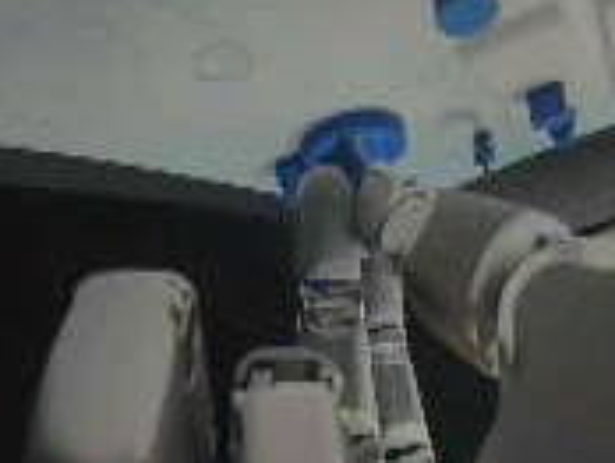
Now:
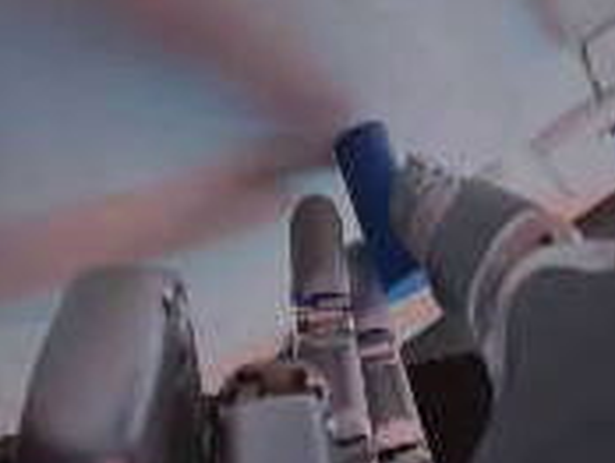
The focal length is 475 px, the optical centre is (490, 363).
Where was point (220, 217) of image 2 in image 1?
out of view
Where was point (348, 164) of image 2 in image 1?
out of view
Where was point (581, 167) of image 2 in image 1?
out of view
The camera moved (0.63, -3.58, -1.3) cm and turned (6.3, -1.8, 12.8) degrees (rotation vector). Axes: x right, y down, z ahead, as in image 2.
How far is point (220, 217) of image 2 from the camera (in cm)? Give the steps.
Same point in image 1: out of view, so can't triangulate
Depth ≈ 12.7 cm
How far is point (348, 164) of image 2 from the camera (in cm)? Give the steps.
Same point in image 1: out of view, so can't triangulate
Depth ≈ 12.1 cm
